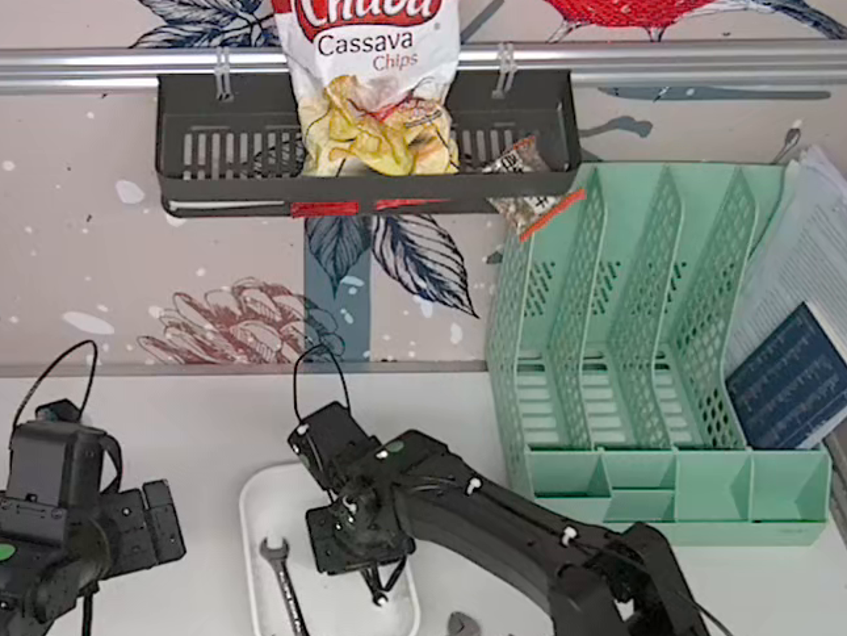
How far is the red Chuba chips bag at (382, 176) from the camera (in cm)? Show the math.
Edge pixels: (306, 176), (457, 175)
Real size ≈ 14.3 cm
Size in pixels = √((457 − 306)² + (176 − 175)²) = 151 px
Focal length ≈ 950 px
Depth = focal length × real size / size in pixels = 950 × 14.3 / 151 = 90.0 cm
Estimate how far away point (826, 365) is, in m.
1.011
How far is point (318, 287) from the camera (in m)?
1.209
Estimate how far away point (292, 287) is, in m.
1.210
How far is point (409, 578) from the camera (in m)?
0.956
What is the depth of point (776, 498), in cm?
105.4
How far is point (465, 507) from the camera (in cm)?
72.7
